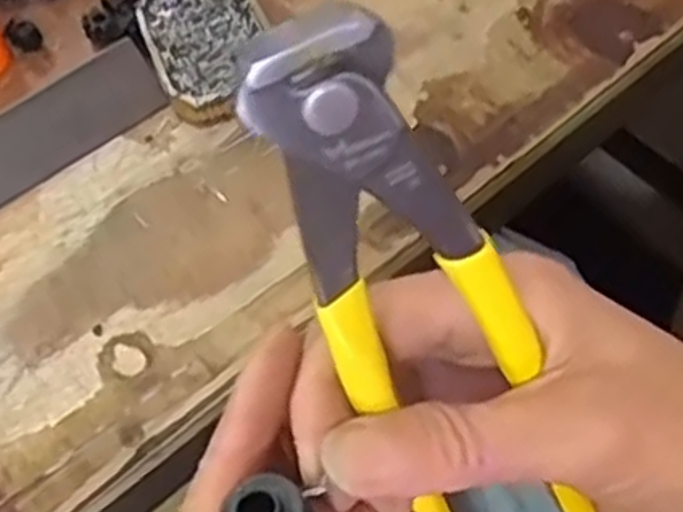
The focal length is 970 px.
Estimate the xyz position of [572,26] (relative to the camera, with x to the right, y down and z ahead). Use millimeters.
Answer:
(118, -117, 494)

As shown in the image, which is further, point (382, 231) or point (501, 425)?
point (382, 231)

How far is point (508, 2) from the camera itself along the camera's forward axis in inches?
19.88

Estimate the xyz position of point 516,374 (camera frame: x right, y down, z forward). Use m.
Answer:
(0.042, 0.028, 0.231)

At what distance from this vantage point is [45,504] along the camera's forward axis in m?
0.401

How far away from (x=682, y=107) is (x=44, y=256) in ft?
2.326

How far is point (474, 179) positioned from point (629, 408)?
9.67 inches

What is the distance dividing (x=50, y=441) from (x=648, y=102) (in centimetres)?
75.5

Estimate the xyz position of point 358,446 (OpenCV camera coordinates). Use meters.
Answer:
(0.004, 0.043, 0.219)

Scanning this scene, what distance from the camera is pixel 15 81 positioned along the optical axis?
52.6 cm

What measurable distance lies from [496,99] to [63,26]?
0.241 metres

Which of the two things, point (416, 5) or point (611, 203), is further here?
point (611, 203)

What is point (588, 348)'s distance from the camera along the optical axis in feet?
0.761

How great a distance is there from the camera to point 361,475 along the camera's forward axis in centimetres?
21.7

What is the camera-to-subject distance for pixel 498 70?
0.486 m

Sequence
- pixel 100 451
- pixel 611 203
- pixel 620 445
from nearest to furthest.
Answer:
pixel 620 445, pixel 100 451, pixel 611 203

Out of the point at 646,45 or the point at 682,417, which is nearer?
the point at 682,417

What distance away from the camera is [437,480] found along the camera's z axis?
218mm

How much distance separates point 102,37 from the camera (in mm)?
522

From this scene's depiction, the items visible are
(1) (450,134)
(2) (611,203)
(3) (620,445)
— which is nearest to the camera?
(3) (620,445)

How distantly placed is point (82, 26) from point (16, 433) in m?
0.228

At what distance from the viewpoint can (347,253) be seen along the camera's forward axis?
0.685 feet

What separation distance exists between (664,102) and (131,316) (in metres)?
0.701
